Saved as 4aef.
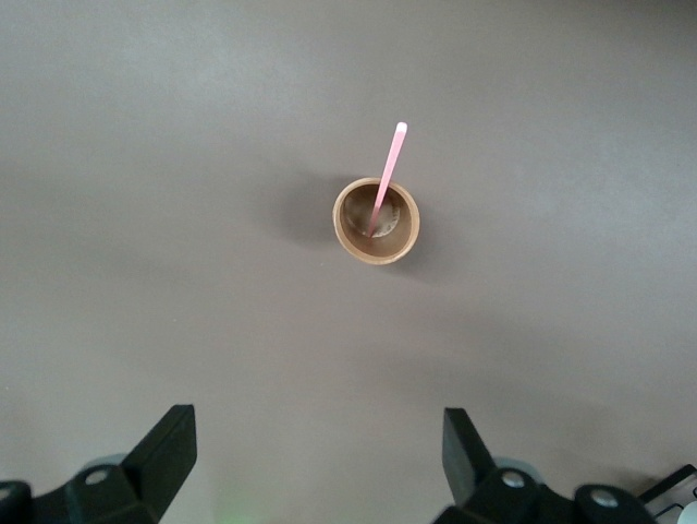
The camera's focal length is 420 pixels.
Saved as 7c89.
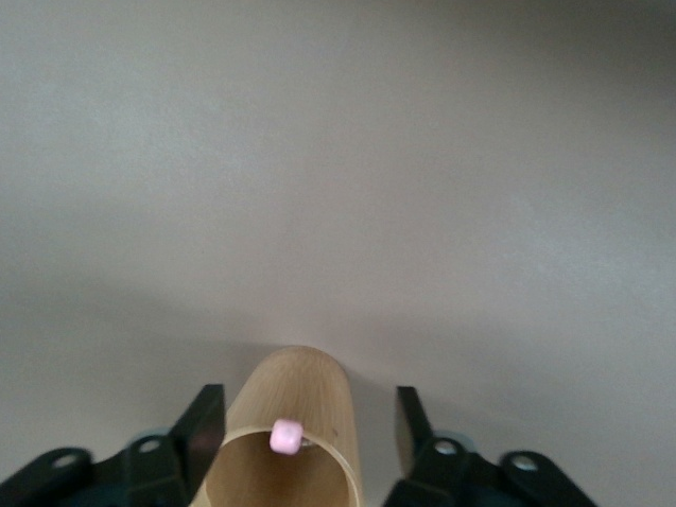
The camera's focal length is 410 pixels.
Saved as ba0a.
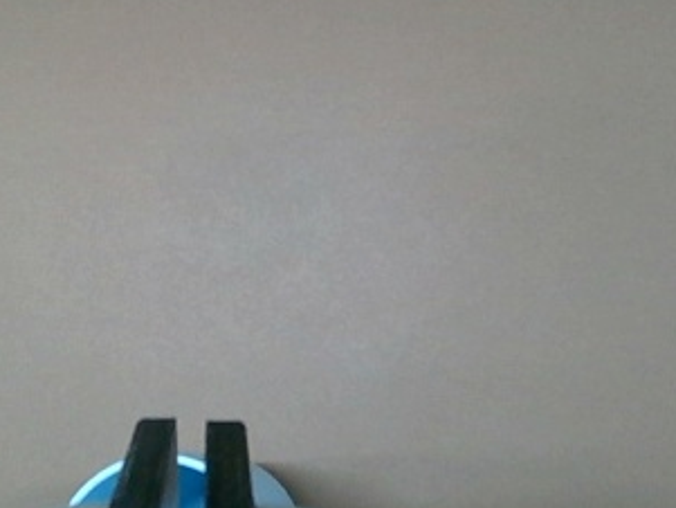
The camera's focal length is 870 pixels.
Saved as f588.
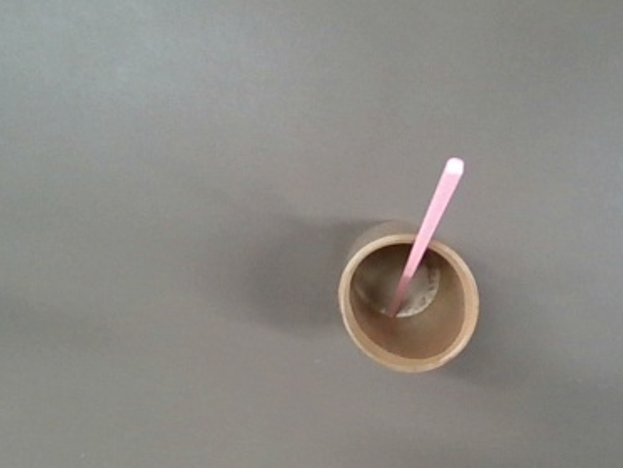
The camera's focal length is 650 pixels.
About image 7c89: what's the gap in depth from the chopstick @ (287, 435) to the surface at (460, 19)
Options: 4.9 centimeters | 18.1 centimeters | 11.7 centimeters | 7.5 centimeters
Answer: 11.7 centimeters
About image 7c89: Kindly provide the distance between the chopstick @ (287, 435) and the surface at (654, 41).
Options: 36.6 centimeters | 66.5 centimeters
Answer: 36.6 centimeters
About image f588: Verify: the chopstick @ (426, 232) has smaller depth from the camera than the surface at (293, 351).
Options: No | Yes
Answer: Yes
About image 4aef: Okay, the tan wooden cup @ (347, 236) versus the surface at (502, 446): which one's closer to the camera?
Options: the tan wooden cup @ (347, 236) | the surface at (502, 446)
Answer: the tan wooden cup @ (347, 236)
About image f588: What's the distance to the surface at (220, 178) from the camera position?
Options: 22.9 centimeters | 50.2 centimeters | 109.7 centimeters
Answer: 50.2 centimeters
